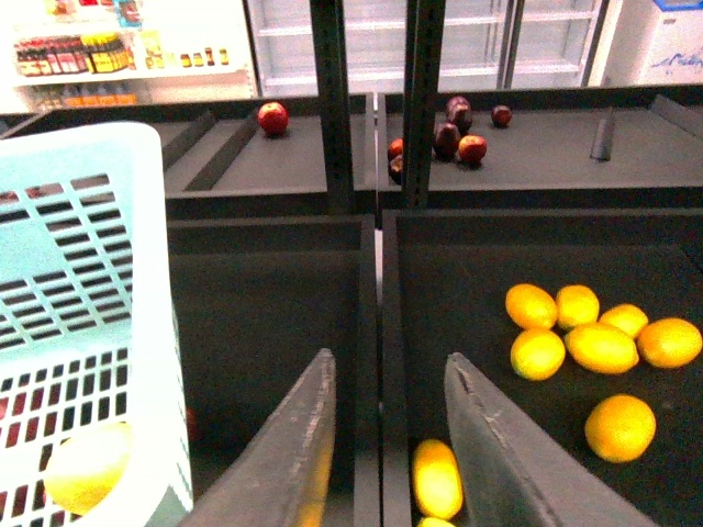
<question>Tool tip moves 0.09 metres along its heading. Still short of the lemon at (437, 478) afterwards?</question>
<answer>yes</answer>
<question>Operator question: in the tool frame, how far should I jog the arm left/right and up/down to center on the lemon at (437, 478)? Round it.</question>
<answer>right by 0.08 metres / down by 0.36 metres</answer>
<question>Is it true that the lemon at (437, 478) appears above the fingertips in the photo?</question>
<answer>no</answer>
